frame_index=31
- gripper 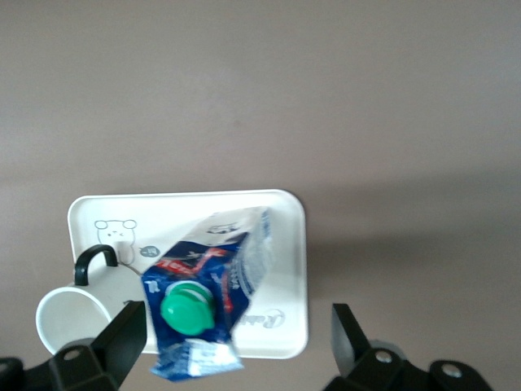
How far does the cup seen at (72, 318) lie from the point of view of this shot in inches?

The cup seen at (72, 318) lies at roughly 15.7 in from the camera.

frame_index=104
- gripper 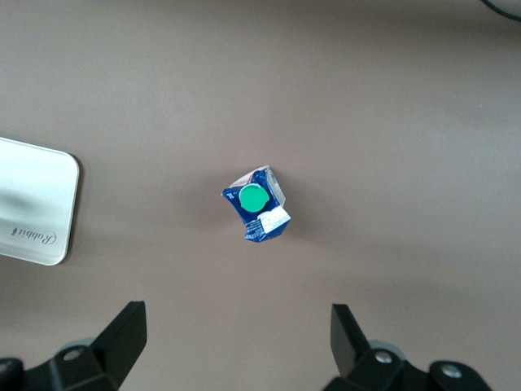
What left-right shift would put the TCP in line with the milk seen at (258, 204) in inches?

The off-center distance of the milk seen at (258, 204) from the gripper centerline is 0.3 in to the right.

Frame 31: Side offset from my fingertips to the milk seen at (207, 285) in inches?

In the left-right direction, the milk seen at (207, 285) is displaced from the claw by 0.8 in to the left.

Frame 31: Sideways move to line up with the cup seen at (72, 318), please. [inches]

The horizontal offset in the image from the tool tip to the cup seen at (72, 318) is 9.1 in to the left.

